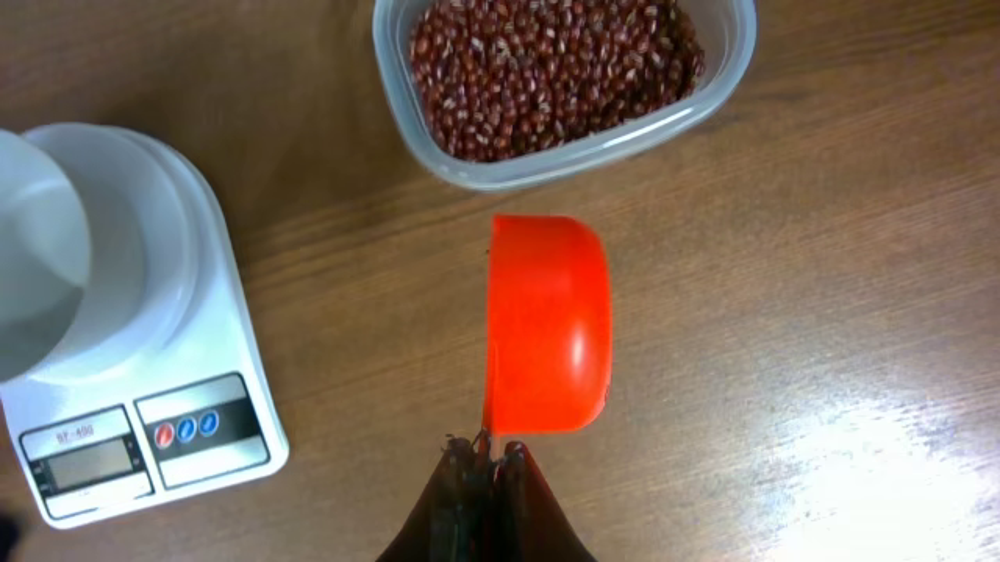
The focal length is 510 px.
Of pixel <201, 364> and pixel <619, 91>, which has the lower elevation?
Pixel <201, 364>.
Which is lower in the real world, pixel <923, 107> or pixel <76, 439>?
Pixel <923, 107>.
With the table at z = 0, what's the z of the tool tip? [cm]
About 19.7 cm.
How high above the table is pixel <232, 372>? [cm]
About 2.2 cm.
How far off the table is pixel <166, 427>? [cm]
About 2.0 cm.
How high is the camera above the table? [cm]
About 29.2 cm.
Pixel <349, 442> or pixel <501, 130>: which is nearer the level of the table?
Pixel <349, 442>.
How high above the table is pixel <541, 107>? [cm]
About 5.0 cm.
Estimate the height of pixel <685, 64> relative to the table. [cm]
About 4.0 cm.
